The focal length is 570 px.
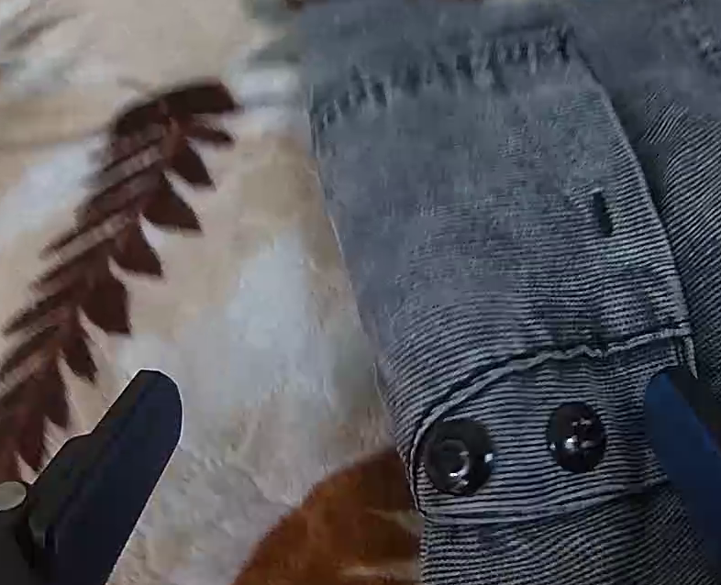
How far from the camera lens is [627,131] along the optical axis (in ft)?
0.41

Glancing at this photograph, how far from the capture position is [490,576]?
0.315 ft

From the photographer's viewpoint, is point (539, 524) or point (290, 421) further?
point (290, 421)

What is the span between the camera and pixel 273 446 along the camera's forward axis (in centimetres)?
14.2

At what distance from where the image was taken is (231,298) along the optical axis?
16.6 centimetres

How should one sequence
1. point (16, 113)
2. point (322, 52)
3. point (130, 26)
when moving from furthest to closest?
point (130, 26) > point (16, 113) > point (322, 52)

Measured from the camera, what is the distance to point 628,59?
0.445 ft

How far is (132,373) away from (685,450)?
5.55 inches

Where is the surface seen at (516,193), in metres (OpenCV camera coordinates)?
(0.035, -0.022, 0.121)

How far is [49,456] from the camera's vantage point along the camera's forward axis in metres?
0.14

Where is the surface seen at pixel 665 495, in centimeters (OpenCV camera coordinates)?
(5.7, 4.1, 9.2)

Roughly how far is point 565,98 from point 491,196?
1.44 inches

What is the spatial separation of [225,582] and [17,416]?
0.08 meters

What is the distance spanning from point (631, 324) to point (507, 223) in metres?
0.03

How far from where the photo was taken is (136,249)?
178mm

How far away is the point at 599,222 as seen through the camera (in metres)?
0.11

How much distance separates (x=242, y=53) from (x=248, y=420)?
0.545ft

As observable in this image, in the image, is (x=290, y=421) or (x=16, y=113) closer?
(x=290, y=421)

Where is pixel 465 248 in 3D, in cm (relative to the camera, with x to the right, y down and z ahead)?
(2.2, -0.9, 11.8)

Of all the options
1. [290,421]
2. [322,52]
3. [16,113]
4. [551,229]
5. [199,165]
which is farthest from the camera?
[16,113]

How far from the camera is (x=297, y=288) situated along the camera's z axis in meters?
0.17

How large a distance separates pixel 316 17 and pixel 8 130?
0.490ft

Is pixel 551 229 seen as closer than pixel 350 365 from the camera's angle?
Yes
